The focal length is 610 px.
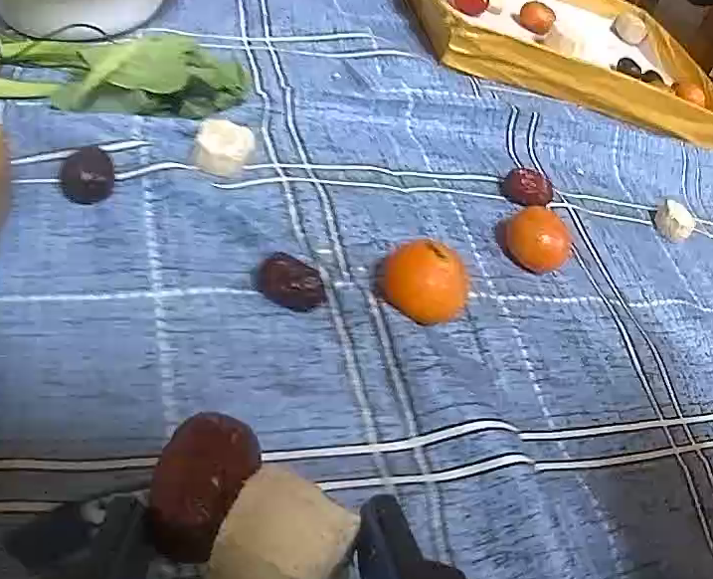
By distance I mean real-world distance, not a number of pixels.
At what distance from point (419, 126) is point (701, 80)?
388 millimetres

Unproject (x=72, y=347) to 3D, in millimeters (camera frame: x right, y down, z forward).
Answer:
(-99, 19, 197)

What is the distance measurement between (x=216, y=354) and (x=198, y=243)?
0.056 metres

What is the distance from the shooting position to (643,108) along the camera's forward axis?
0.445 meters

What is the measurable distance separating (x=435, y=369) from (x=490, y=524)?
64mm

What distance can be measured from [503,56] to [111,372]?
1.139 ft

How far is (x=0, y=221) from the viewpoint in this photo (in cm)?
21.8

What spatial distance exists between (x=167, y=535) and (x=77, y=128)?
216mm

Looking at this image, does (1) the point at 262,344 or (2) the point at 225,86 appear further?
(2) the point at 225,86

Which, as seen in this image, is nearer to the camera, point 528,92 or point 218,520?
point 218,520

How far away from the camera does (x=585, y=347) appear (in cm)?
27.1

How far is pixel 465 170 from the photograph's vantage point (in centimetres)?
33.5

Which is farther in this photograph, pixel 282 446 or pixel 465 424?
pixel 465 424

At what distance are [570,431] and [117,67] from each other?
0.263 m

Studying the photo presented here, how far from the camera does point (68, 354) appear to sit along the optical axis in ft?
0.639

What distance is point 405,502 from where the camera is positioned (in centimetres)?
19.4

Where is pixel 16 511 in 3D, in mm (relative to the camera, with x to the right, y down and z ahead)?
(-101, 66, 154)

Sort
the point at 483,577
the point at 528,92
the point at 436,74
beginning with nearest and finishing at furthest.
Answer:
the point at 483,577, the point at 436,74, the point at 528,92

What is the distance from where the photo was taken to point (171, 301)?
222mm

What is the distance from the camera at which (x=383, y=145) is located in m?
0.326

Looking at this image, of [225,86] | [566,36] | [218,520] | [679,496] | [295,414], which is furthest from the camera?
[566,36]

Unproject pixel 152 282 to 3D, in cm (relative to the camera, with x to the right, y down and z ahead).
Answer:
(-7.8, -0.4, 22.5)

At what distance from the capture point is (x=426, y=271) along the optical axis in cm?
23.5
